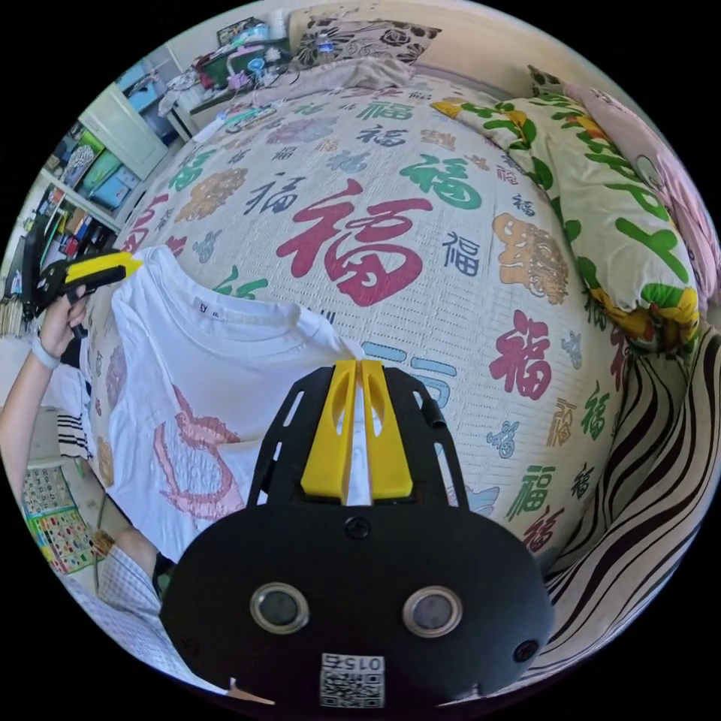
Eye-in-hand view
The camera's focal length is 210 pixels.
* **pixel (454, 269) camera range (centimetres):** 28.4
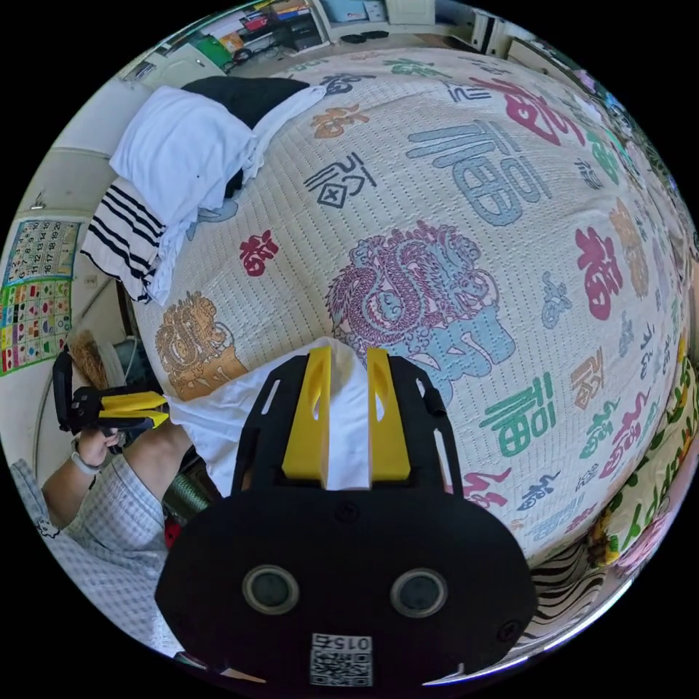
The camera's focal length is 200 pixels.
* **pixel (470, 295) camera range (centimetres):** 18.0
